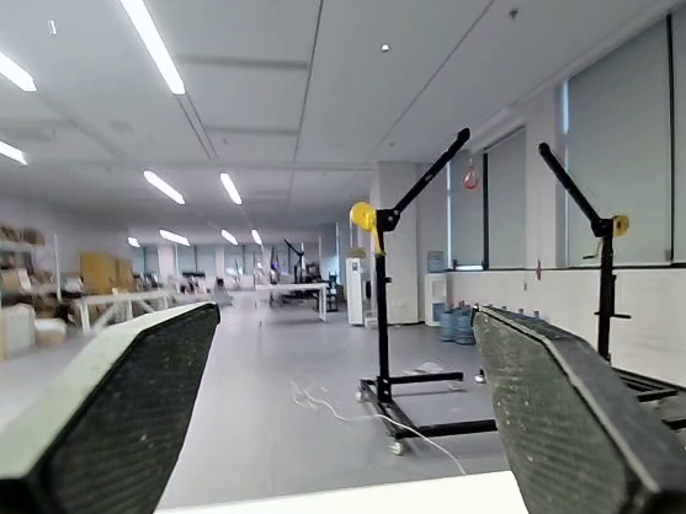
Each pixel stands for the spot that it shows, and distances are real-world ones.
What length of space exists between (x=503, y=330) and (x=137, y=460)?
0.238 ft

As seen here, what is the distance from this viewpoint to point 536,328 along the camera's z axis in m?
0.068

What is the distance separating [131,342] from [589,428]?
7.3 cm

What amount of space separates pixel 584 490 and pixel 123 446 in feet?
0.235

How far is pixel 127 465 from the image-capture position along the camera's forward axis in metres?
0.059

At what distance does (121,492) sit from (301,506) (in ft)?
1.363

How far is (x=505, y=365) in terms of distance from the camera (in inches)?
3.02

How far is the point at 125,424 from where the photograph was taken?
60mm

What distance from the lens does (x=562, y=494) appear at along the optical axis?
0.058 metres

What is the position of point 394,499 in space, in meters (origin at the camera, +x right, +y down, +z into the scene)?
(0.058, 0.273, 0.400)

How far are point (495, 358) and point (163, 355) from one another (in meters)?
0.068

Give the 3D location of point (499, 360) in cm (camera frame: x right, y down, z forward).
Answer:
(3.4, 2.3, 7.9)

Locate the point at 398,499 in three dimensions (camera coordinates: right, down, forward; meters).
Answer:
(0.062, 0.273, 0.400)

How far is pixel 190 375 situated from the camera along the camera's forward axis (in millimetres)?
79

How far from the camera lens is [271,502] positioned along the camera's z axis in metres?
0.405

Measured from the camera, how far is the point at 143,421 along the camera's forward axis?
0.209 feet

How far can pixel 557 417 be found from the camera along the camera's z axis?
0.194 feet
